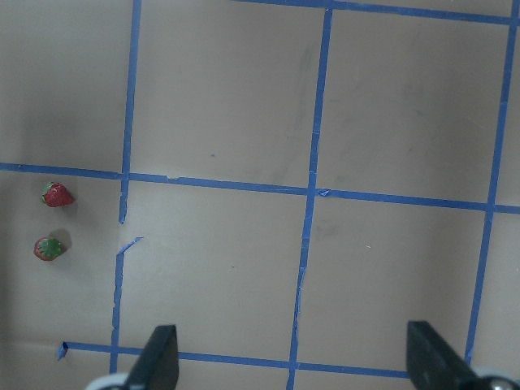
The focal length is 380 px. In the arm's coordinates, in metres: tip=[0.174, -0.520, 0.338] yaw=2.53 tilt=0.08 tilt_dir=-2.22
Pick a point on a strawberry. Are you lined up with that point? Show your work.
Strawberry: at (54, 194)
Where the gripper would land: (272, 235)
Offset right in the image ≈ -0.269 m
Offset up in the image ≈ 0.061 m
Image right, in the arm's axes = (cos(yaw), sin(yaw)) = (cos(2.53), sin(2.53)) = (-0.819, 0.574)
Image up, in the arm's axes = (-sin(yaw), cos(yaw)) = (-0.574, -0.819)
Move = offset right × image right + offset up × image up = -0.269 × (-0.819, 0.574) + 0.061 × (-0.574, -0.819) = (0.185, -0.204) m
Target = tip + move = (0.174, -0.520) + (0.185, -0.204) = (0.359, -0.724) m
Length of the move = √(0.185² + (-0.204)²) = 0.275 m
Lined up (within 0.02 m)? 0.275 ≥ 0.02, so no
